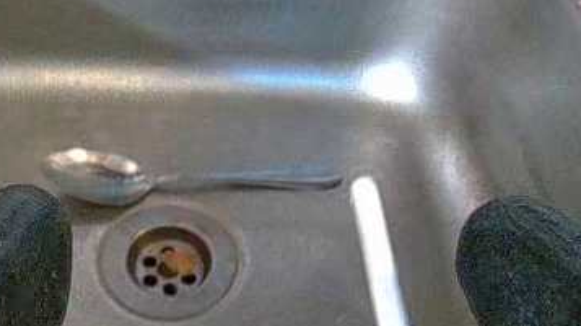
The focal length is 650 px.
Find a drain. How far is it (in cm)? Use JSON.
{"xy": [168, 258], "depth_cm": 39.2}
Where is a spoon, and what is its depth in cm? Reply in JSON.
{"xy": [95, 176], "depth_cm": 40.4}
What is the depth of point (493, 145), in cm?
39.2
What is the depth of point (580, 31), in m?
0.32
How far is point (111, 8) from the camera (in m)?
0.42
